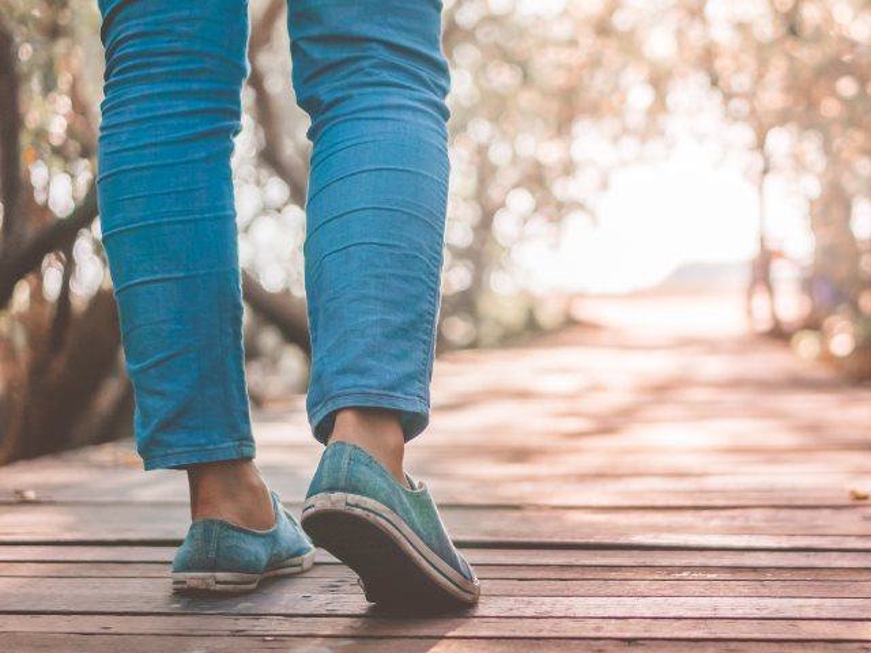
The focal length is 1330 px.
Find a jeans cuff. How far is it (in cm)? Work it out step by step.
Location: (370, 400)
Opposite edges: (309, 415), (429, 411)
Size in the image = √((429 - 309)² + (415 - 411)²) = 120 px
True size ≈ 13.0 cm
Distance = focal length × true size / size in the image = 1330 × 13.0 / 120 = 144.1 cm
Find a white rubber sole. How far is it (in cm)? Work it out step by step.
Location: (388, 559)
Opposite edges: (305, 502), (472, 603)
Size in the image = √((472 - 305)² + (603 - 502)²) = 195 px
True size ≈ 20.3 cm
Distance = focal length × true size / size in the image = 1330 × 20.3 / 195 = 138.5 cm
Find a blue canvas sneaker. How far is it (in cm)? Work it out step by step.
Location: (385, 532)
Opposite edges: (317, 468), (470, 604)
Size in the image = √((470 - 317)² + (604 - 468)²) = 205 px
True size ≈ 21.3 cm
Distance = focal length × true size / size in the image = 1330 × 21.3 / 205 = 138.2 cm
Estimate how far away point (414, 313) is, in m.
1.466
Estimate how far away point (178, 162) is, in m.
1.560
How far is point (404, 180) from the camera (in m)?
1.490
